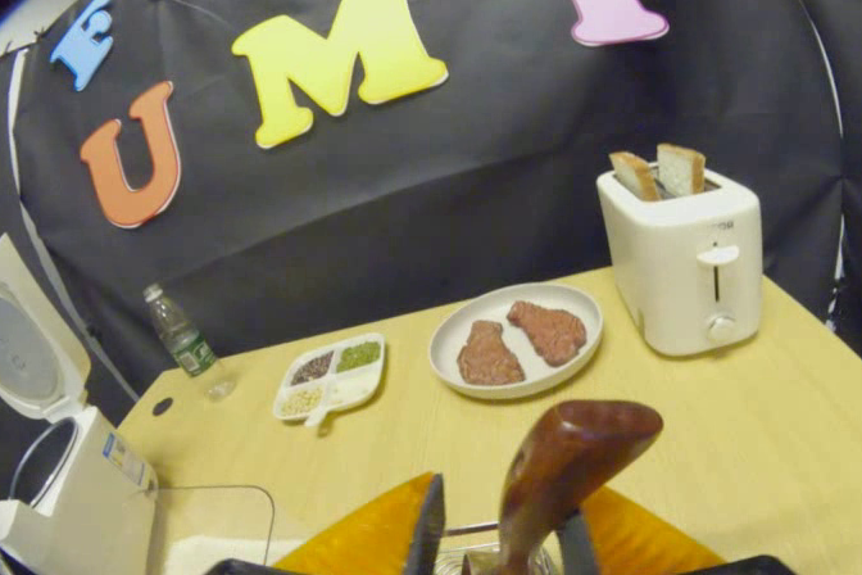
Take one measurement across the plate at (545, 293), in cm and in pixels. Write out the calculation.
Physical span ≈ 19.7 cm
Edges: (432, 363), (602, 320)
Apparent span = sqrt((602 - 432)^2 + (363 - 320)^2) = 175 px
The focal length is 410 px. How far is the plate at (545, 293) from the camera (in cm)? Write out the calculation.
Depth = focal length * physical span / apparent span = 410 * 19.7 / 175 = 46.2 cm
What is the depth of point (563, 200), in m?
0.631
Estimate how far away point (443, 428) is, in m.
0.385
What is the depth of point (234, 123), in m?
0.550
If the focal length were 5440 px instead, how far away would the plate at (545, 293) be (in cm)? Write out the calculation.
Depth = focal length * physical span / apparent span = 5440 * 19.7 / 175 = 612.4 cm
